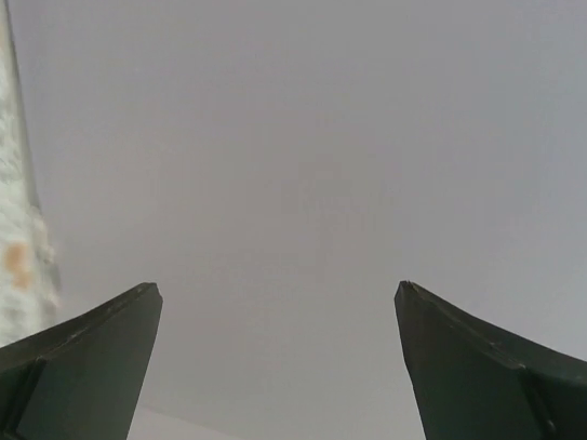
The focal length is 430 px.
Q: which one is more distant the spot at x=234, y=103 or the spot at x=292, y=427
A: The spot at x=292, y=427.
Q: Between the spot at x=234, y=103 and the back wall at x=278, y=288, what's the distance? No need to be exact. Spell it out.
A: Twenty-four centimetres.
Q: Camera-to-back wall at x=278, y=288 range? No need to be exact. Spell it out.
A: Fifty-five centimetres.
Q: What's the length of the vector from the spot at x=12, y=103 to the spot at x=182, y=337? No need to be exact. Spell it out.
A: Thirty-eight centimetres.
